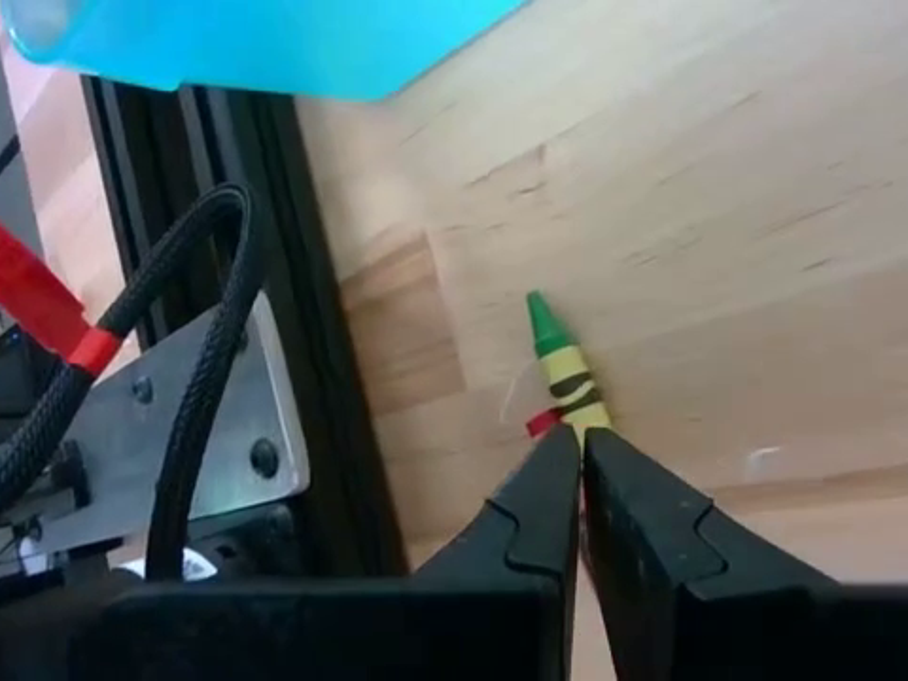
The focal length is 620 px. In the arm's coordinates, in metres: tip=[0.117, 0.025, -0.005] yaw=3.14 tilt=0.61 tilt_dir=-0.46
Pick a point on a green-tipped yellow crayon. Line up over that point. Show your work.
Green-tipped yellow crayon: at (560, 356)
Spot straight below the gripper: (615, 436)
Offset right in the image ≈ -0.010 m
Offset up in the image ≈ 0.016 m
Image right, in the arm's axes = (cos(yaw), sin(yaw)) = (cos(3.14), sin(3.14)) = (-1.000, 0.002)
Image up, in the arm's axes = (-sin(yaw), cos(yaw)) = (-0.002, -1.000)
Move = offset right * image right + offset up * image up = -0.010 * (-1.000, 0.002) + 0.016 * (-0.002, -1.000) = (0.010, -0.016) m
Target = tip + move = (0.117, 0.025) + (0.010, -0.016) = (0.127, 0.009) m
Distance to move = sqrt(0.010^2 + (-0.016)^2) = 0.019 m
Lined up already (within 0.02 m)? 0.019 < 0.02, so yes
